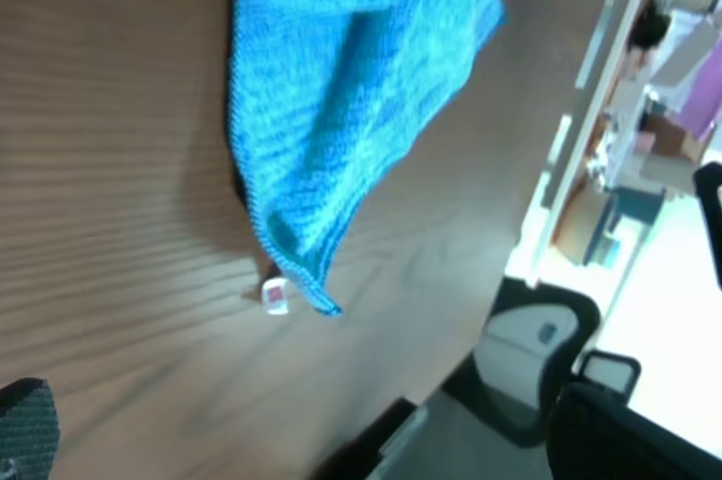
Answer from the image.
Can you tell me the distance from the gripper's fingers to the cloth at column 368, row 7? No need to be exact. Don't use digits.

Seven inches

